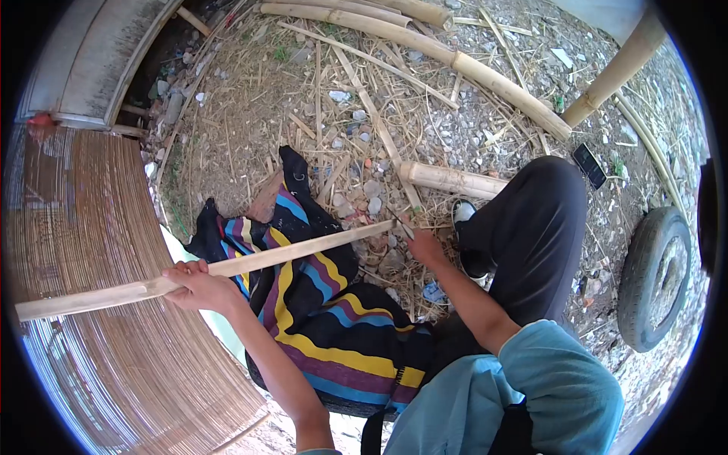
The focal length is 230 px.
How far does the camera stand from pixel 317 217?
0.774 meters

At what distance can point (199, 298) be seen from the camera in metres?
0.242

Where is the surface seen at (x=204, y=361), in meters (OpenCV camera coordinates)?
(-0.837, 0.775, 0.863)

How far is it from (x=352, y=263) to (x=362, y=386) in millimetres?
414

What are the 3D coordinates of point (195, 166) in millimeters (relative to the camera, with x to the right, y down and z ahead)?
(-900, -282, 1020)

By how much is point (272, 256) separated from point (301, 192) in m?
0.413

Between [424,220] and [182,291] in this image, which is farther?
[424,220]

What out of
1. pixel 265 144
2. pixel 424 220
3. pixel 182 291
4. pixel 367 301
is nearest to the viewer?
pixel 182 291

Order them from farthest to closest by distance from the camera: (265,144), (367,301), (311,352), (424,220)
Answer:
1. (265,144)
2. (424,220)
3. (367,301)
4. (311,352)

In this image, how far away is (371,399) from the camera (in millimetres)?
346

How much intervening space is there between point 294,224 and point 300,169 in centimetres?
19.2

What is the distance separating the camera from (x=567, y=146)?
21.66 inches

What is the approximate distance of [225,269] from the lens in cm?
32.9

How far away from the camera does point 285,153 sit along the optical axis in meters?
0.832

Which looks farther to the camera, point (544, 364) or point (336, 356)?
point (336, 356)

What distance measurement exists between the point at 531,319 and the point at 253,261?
462 mm

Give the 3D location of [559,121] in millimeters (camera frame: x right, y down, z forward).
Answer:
(647, -313, 494)

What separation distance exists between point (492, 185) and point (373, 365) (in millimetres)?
547

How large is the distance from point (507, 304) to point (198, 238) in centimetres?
120.6

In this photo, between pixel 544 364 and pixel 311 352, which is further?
pixel 311 352

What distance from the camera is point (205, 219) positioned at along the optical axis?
3.164ft

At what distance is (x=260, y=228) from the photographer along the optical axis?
0.860 m

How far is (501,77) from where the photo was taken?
0.548 m
